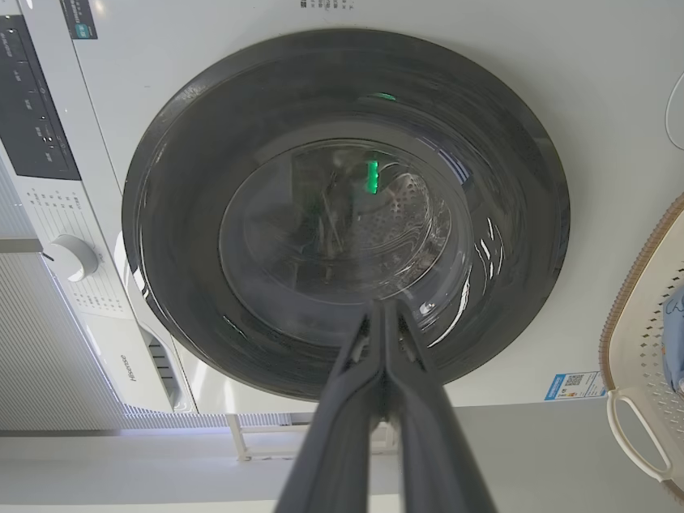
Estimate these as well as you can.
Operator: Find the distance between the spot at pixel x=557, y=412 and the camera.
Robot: about 79.5cm
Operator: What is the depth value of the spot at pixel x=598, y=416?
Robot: about 64.9cm
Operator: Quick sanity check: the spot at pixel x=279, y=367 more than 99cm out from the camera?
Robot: no
